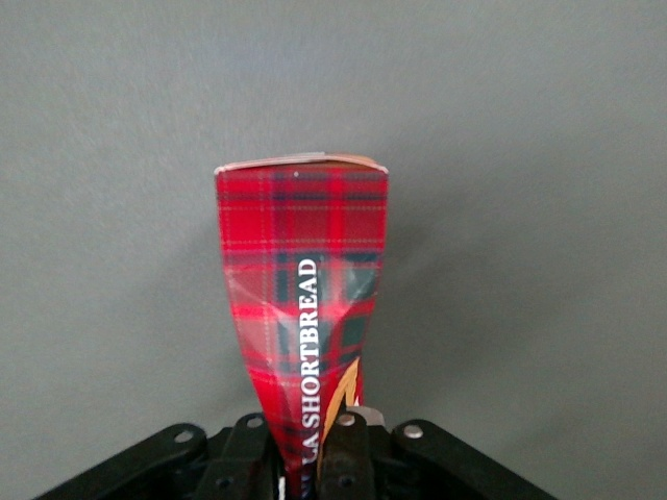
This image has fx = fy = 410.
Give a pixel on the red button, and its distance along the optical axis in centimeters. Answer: I don't see the red button anywhere in the frame.
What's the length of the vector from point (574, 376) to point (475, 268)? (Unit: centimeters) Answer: Approximately 10.1 cm.
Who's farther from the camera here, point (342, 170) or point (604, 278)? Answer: Point (604, 278).
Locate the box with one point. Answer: (301, 282)
